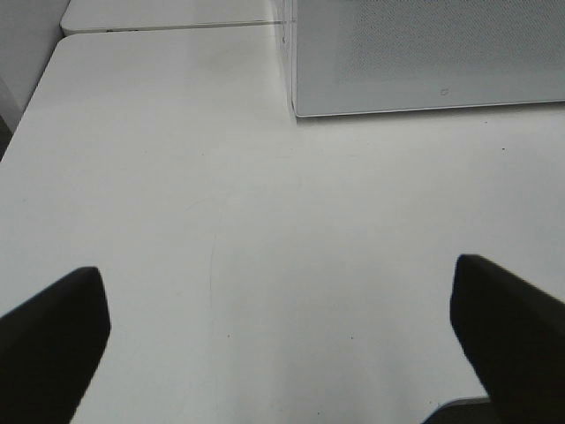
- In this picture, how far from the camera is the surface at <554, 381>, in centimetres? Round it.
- Approx. 8cm
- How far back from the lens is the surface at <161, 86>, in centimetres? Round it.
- Approx. 60cm
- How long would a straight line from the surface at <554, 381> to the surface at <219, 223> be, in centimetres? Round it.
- Approx. 38cm
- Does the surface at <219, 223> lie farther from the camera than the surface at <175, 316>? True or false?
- True
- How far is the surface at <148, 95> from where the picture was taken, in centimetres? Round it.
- Approx. 59cm
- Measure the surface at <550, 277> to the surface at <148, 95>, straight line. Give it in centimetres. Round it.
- Approx. 51cm
